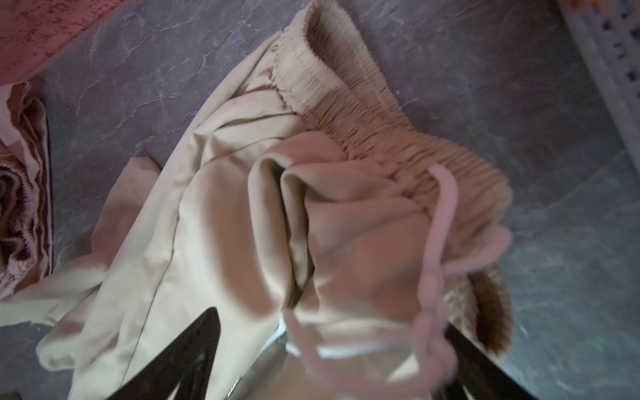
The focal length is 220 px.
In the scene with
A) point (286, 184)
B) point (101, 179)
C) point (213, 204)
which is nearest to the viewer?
point (286, 184)

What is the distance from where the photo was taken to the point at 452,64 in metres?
0.148

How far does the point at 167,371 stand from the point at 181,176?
0.458 ft

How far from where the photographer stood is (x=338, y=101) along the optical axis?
14.9 cm

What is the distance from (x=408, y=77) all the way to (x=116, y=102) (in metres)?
0.335

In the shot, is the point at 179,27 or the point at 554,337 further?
the point at 179,27

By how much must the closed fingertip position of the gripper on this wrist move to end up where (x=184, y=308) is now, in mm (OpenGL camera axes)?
(-100, -31, -78)

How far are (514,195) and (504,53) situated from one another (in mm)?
82

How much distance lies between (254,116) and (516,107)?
0.167 m

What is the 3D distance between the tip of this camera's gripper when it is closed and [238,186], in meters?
0.103

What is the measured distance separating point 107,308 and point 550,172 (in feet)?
1.098

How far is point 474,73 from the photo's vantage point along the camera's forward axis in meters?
0.144

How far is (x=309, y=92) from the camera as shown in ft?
0.481

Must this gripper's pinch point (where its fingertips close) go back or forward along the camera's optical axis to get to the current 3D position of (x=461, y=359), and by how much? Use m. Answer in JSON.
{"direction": "back", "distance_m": 0.029}

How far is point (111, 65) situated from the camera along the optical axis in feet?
0.924

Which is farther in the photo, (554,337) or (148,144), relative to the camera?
(148,144)

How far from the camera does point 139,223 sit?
0.608 feet

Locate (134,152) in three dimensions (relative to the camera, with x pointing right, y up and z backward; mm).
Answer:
(-212, 46, -262)

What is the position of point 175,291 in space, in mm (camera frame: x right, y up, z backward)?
(-110, -71, -176)

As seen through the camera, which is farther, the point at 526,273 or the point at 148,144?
the point at 148,144

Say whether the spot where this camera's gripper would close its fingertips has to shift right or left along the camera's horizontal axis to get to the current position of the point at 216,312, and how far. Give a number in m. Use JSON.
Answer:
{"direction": "left", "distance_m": 0.040}

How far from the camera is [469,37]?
0.145 m

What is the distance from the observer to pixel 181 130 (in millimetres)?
236

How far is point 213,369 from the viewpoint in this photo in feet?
0.494

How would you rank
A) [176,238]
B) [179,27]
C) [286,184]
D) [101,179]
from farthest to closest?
[101,179] > [179,27] > [176,238] > [286,184]

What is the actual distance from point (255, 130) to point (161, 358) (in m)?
0.128

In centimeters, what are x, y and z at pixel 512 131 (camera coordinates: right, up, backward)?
(11.9, 3.6, -13.6)
